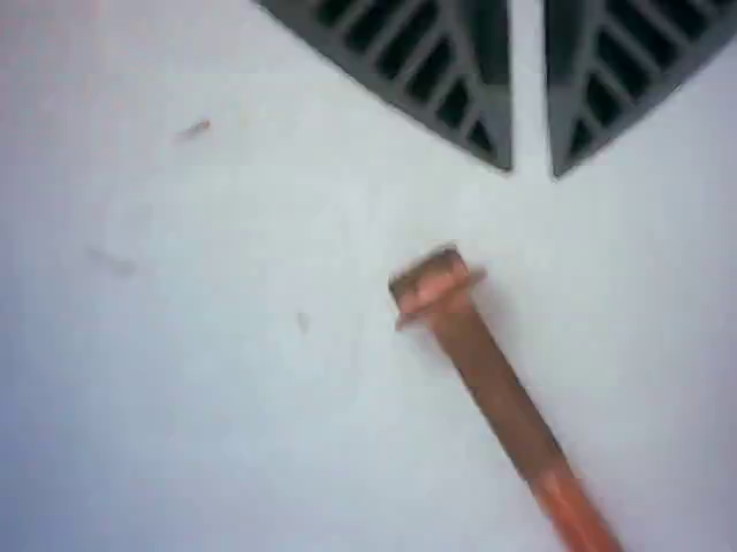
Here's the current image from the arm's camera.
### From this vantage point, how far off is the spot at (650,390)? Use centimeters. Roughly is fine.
23 cm

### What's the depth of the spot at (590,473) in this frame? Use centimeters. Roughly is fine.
23 cm

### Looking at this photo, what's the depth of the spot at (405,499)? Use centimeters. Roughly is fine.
24 cm

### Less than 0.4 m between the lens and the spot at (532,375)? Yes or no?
Yes

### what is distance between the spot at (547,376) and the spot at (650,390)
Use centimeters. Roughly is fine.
4 cm

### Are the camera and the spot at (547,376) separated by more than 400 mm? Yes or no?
No

